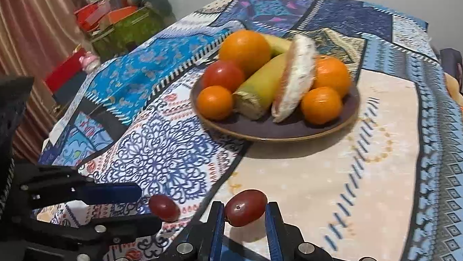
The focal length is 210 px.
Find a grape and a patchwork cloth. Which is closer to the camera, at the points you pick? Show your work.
Grape: pixel (245, 207), depth ≈ 11.6 cm
Patchwork cloth: pixel (401, 144), depth ≈ 16.8 cm
Compare the depths: 11.6 < 16.8
Answer: grape
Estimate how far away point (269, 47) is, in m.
0.23
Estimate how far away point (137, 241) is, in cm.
15.2
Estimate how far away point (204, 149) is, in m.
0.20
